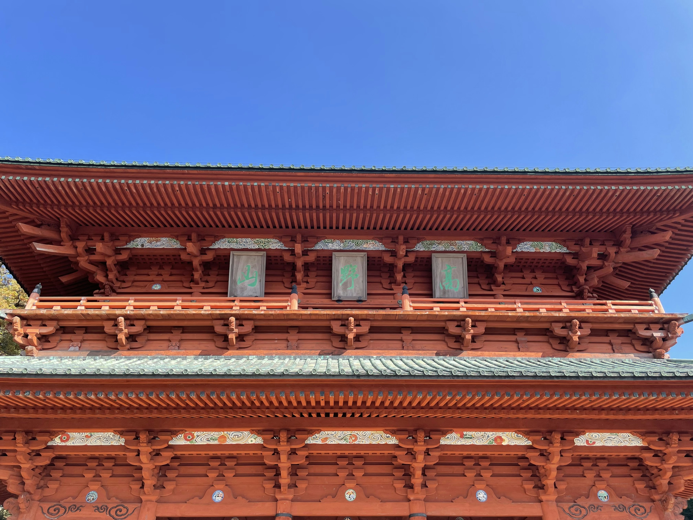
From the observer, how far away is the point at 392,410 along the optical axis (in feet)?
25.7

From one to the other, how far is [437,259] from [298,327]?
13.8 feet

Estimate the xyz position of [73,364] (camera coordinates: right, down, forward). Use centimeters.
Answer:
(-519, 198, 882)

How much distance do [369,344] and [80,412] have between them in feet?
19.4

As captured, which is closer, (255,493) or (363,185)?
(255,493)

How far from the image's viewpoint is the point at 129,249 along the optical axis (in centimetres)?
1220

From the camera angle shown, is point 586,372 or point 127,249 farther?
point 127,249

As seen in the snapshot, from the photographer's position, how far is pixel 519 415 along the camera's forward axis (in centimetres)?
798

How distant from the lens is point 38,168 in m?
10.7

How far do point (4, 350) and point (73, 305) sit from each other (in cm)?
1368

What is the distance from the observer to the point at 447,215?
12.0 m

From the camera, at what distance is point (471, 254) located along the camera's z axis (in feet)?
40.9

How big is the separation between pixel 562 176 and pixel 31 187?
496 inches

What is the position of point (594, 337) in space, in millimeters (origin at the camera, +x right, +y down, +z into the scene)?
(5999, 1867, 11180)

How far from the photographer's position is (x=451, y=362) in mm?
9102

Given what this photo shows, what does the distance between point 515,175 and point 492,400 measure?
5.85 metres

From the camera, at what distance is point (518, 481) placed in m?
8.38

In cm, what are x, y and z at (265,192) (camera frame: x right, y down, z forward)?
(-198, -165, 1131)

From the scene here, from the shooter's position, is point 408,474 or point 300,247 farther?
point 300,247

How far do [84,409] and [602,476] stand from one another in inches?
364

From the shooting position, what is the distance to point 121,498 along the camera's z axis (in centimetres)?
802
